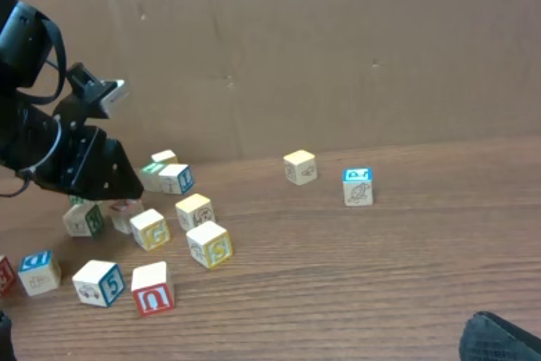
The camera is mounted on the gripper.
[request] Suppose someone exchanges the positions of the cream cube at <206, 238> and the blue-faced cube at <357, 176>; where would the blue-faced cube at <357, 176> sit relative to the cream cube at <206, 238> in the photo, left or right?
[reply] Left
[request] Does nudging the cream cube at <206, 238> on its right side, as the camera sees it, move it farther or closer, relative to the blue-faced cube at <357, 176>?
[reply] Farther
